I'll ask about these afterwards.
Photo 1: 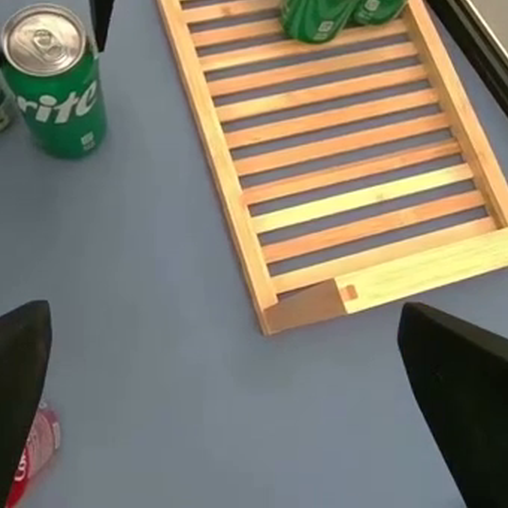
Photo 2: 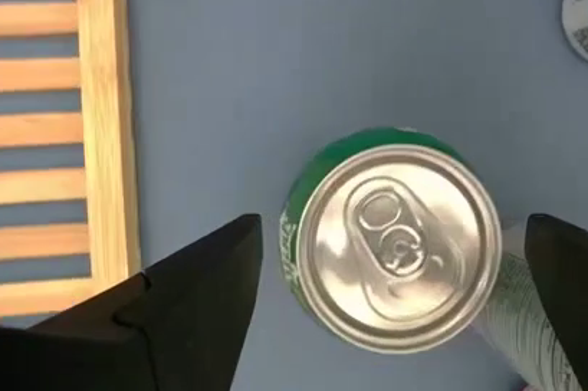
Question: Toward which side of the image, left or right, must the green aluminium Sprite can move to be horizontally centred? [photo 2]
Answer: Left.

